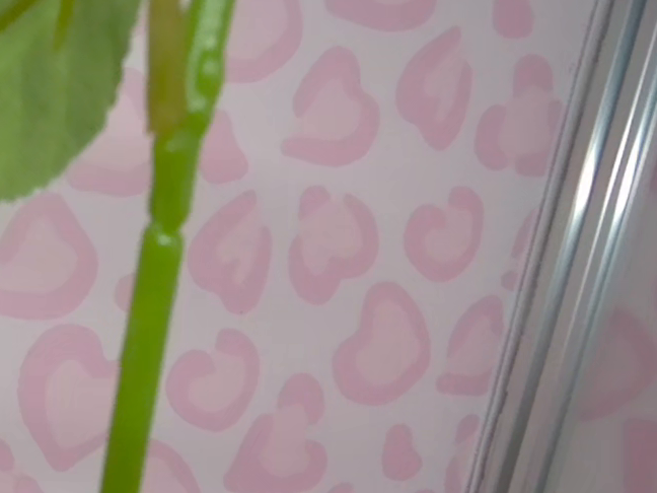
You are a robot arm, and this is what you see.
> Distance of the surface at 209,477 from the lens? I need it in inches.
16.0
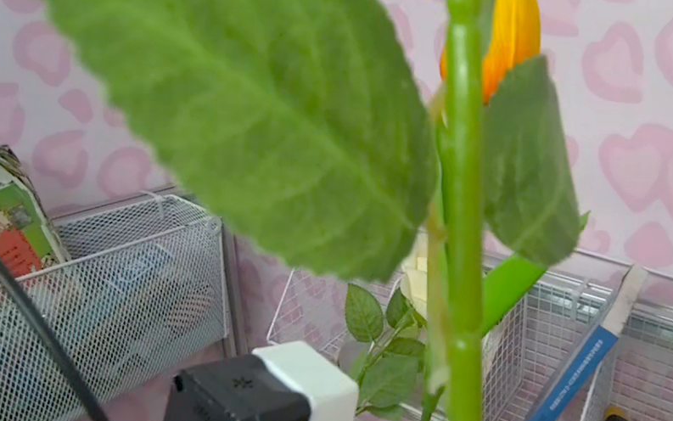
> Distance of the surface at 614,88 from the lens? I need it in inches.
19.4
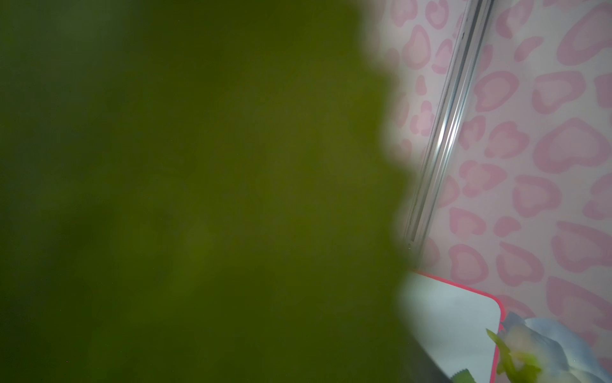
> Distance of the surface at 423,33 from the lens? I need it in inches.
16.5
